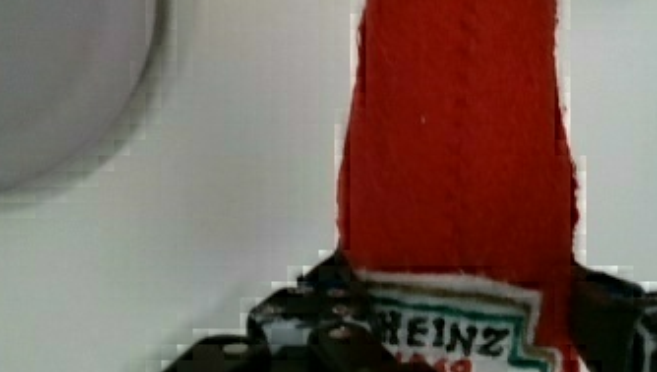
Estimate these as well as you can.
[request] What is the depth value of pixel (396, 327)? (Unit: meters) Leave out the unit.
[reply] 0.146
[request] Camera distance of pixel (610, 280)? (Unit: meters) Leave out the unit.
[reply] 0.142
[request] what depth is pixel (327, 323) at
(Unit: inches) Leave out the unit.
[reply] 4.5
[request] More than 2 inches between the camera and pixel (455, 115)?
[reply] yes
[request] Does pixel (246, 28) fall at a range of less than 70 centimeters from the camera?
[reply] yes
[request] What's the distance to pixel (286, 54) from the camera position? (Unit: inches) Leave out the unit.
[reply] 13.4
